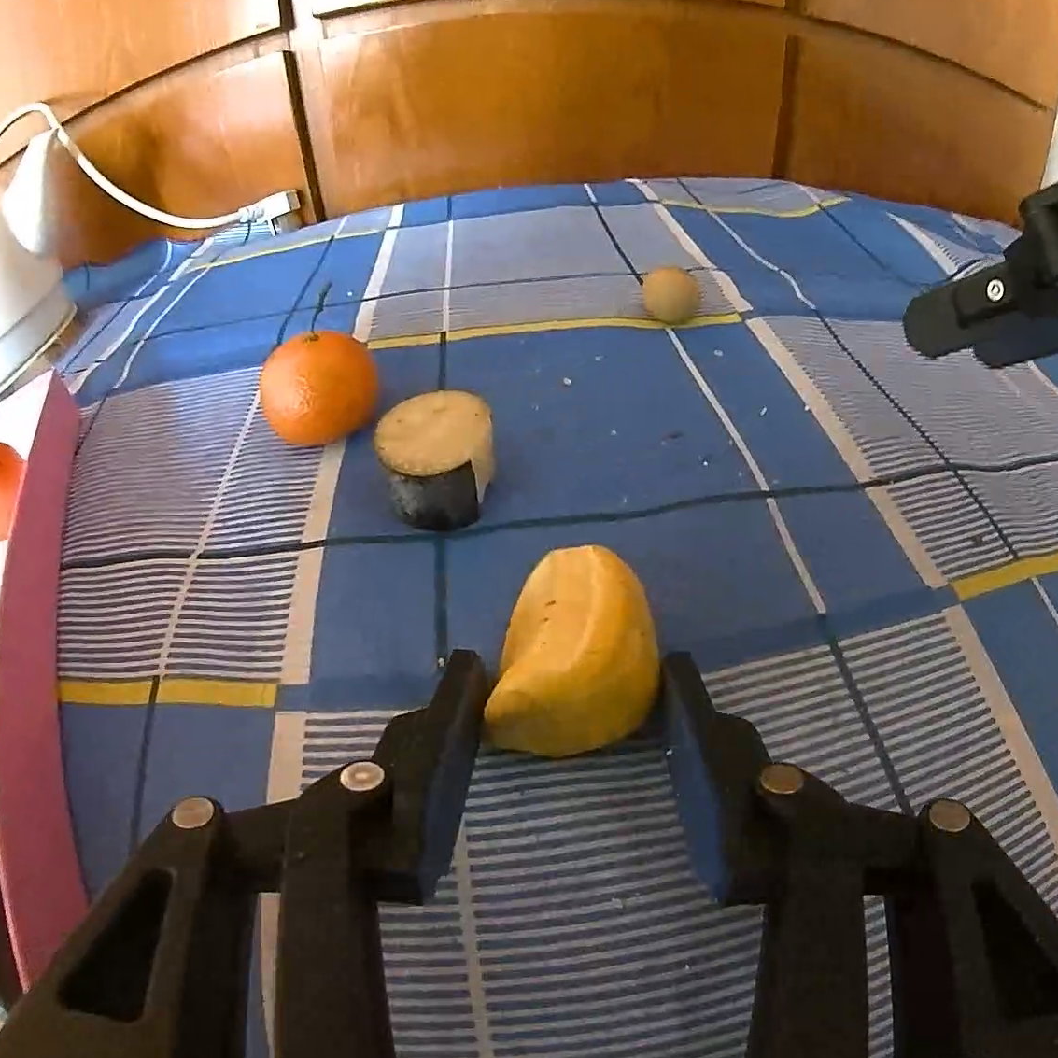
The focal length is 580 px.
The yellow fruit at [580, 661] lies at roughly 9.9 cm from the camera.
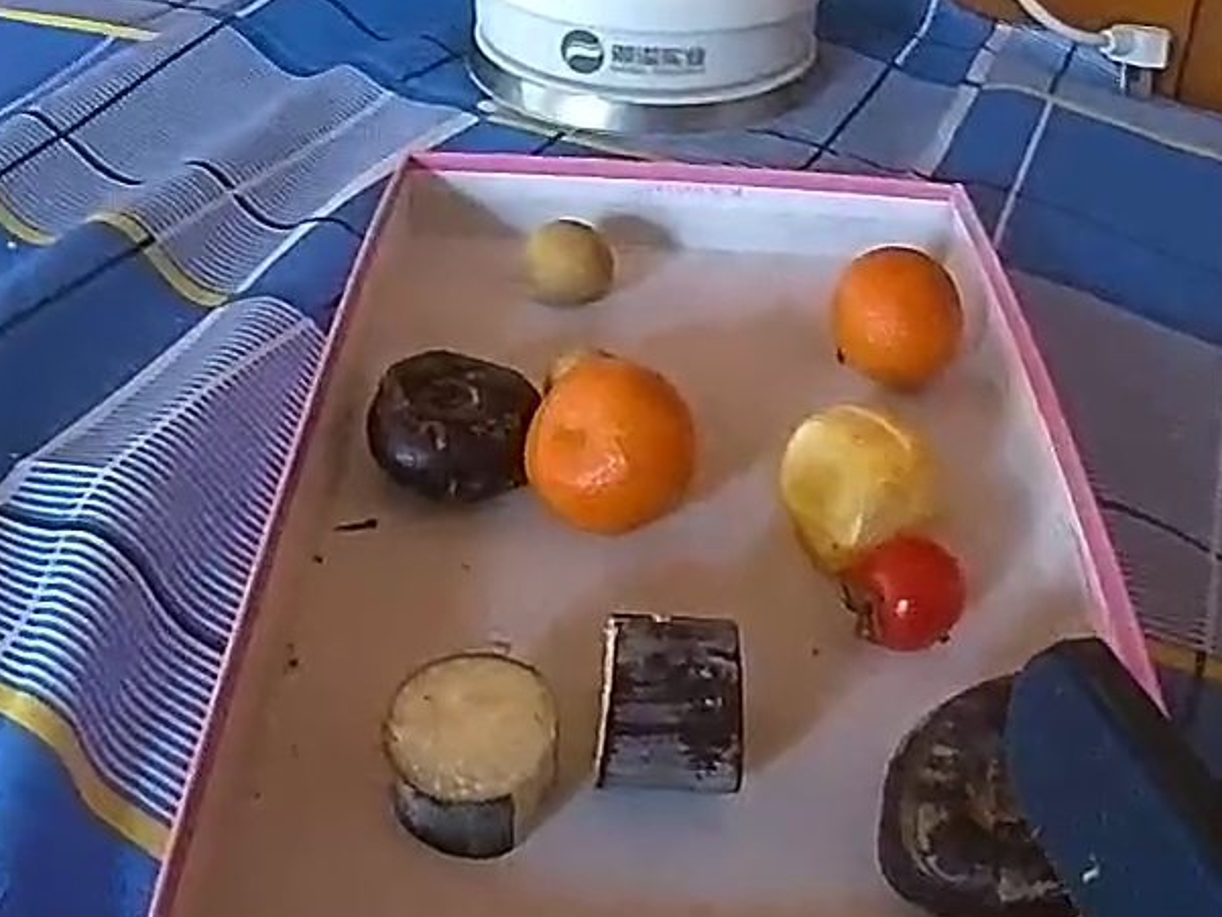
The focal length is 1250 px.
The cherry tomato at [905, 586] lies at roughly 26.1 cm from the camera.
